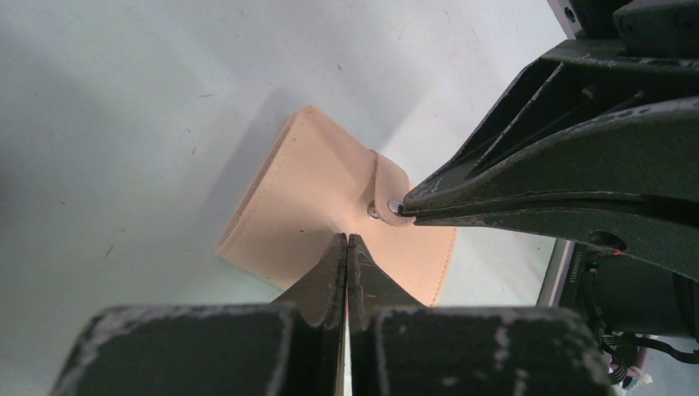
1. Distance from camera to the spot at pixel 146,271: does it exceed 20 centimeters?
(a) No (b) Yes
(a) No
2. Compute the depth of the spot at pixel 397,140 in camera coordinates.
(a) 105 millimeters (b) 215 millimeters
(b) 215 millimeters
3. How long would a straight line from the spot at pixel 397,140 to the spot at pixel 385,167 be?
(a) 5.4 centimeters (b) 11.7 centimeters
(a) 5.4 centimeters
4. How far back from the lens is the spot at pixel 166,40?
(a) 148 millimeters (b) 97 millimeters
(a) 148 millimeters
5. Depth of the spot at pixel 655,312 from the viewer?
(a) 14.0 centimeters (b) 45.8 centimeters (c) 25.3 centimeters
(c) 25.3 centimeters
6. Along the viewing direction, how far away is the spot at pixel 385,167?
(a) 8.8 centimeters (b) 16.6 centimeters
(b) 16.6 centimeters
